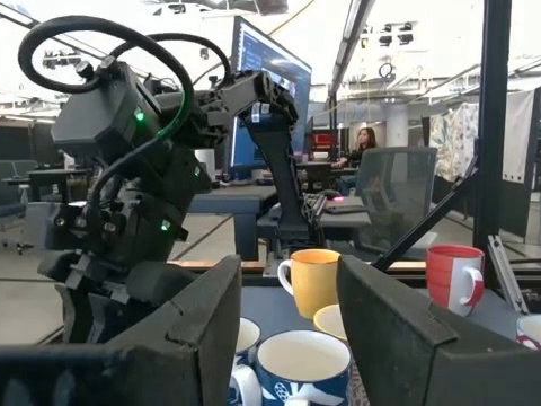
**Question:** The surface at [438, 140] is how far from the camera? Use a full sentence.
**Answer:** The photo places the surface at [438, 140] at a depth of 154.3in.

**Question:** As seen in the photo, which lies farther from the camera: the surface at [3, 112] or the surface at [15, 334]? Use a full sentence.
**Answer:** Of the surface at [3, 112] and the surface at [15, 334], the one sitting further away is the surface at [3, 112].

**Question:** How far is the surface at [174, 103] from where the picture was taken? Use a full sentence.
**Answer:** From the viewpoint of this photo, the surface at [174, 103] is 12.5in away.

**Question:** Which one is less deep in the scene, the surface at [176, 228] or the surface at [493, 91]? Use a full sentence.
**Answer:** Out of the surface at [176, 228] and the surface at [493, 91], closest to the camera is the surface at [176, 228].

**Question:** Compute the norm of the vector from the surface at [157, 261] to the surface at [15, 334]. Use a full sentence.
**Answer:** The surface at [157, 261] and the surface at [15, 334] sit about 94.3in from each other.

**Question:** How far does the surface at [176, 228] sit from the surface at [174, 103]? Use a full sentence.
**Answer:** The Euclidean distance from the surface at [174, 103] to the surface at [176, 228] measures 4.3in.

